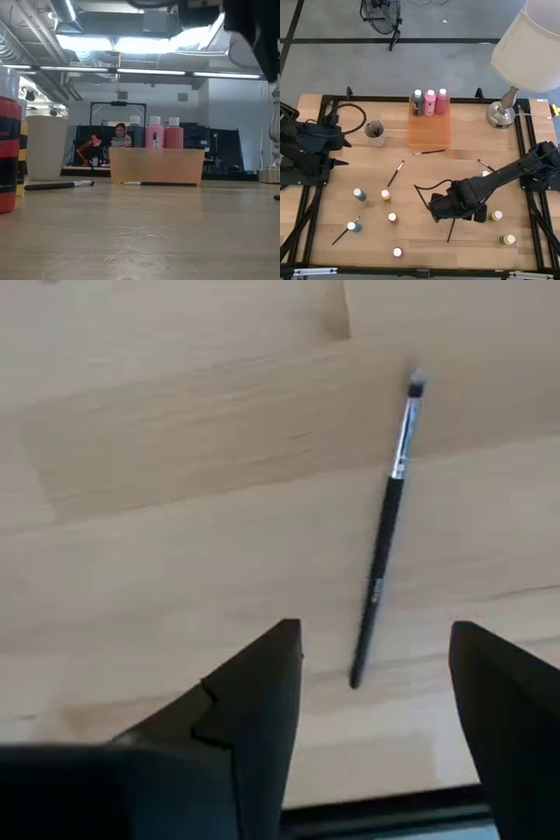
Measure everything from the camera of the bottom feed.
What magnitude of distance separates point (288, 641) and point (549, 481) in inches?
5.96

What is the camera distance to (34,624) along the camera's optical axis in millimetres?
246

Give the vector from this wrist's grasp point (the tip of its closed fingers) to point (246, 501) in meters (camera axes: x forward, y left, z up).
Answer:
(0.100, 0.035, 0.041)

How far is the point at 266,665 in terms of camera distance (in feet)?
0.27

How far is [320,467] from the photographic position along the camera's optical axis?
0.20 metres

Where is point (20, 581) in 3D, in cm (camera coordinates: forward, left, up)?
(23.6, 11.3, -0.9)

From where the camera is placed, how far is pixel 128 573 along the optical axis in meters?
0.23

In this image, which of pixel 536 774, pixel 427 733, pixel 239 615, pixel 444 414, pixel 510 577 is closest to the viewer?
pixel 536 774

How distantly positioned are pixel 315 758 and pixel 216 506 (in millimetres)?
148

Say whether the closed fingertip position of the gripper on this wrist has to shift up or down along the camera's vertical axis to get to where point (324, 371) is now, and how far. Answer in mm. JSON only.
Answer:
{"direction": "up", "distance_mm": 86}

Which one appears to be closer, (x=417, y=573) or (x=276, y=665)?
(x=276, y=665)

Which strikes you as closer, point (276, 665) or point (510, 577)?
point (276, 665)

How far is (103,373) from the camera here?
19.1cm

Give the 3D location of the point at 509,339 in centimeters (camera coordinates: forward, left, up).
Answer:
(17.0, -8.1, 7.8)

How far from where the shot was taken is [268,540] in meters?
0.21

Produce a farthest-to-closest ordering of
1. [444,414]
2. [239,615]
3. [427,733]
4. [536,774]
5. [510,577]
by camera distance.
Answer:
[427,733]
[239,615]
[510,577]
[444,414]
[536,774]

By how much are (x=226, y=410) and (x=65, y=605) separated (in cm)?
11.8

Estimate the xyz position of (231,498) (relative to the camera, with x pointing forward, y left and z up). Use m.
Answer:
(0.208, 0.019, 0.025)

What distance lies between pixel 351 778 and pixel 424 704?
6.5cm

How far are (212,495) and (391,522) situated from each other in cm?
7.3

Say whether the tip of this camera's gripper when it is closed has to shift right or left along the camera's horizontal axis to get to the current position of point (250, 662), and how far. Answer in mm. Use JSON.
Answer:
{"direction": "left", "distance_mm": 27}

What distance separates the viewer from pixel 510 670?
77 mm

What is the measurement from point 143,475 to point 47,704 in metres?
0.14

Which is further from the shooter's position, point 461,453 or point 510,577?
point 510,577

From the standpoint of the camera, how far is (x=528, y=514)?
197 mm

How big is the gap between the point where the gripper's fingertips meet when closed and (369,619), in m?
0.12

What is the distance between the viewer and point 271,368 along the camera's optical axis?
0.602ft
